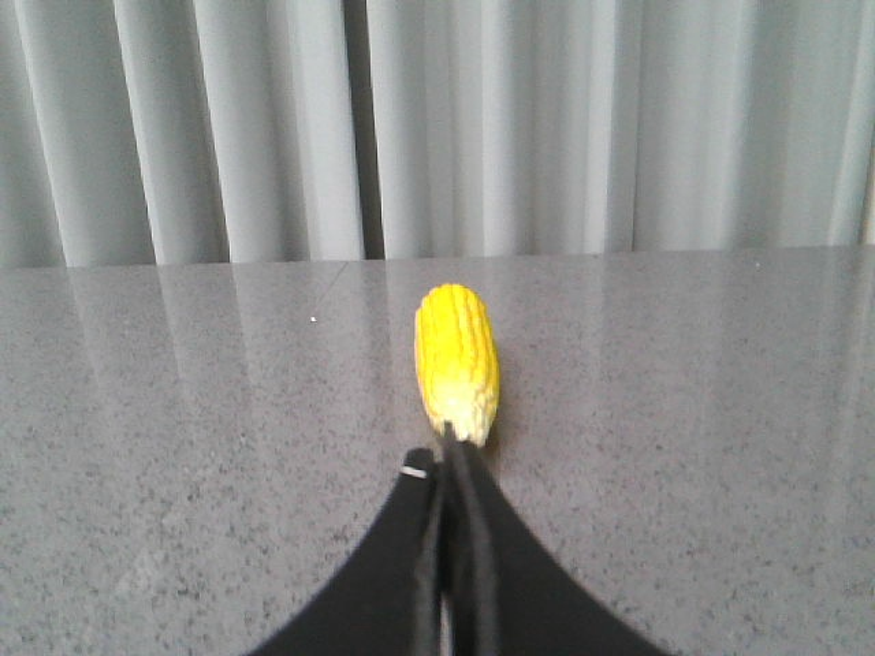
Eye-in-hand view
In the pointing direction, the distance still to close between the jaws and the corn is 231 mm.
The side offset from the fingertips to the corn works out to 8 mm right.
